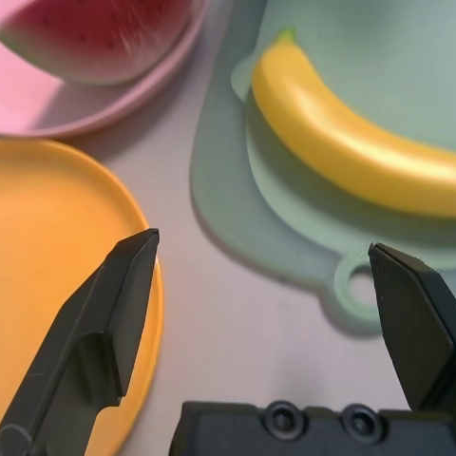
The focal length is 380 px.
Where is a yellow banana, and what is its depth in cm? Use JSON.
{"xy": [398, 173], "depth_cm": 17.7}
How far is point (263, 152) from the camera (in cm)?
21.8
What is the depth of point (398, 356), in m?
0.102
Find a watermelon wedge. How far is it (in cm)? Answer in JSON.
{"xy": [87, 42], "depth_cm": 20.4}
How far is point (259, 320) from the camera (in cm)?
19.3
